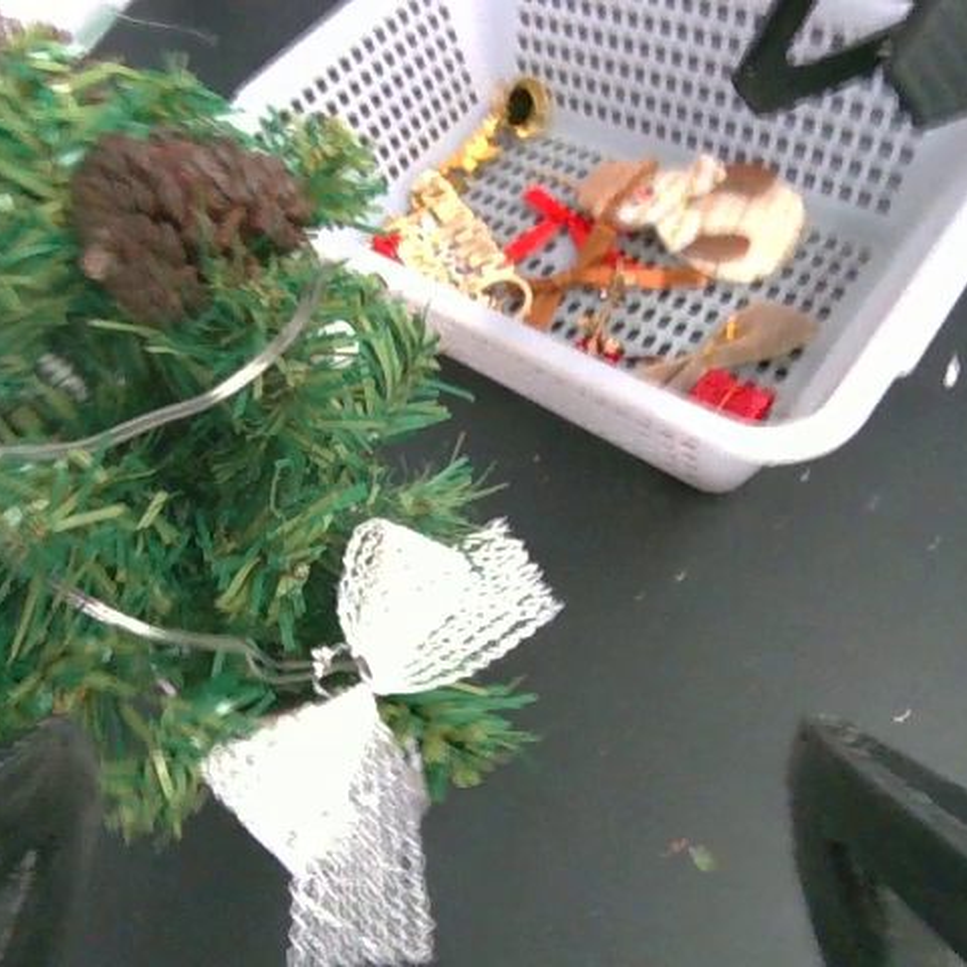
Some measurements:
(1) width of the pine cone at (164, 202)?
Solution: 3.2 cm.
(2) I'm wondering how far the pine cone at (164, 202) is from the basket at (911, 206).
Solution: 40.6 cm.
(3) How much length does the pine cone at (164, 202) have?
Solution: 4.5 cm.
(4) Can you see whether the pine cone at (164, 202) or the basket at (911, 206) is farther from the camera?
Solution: The basket.
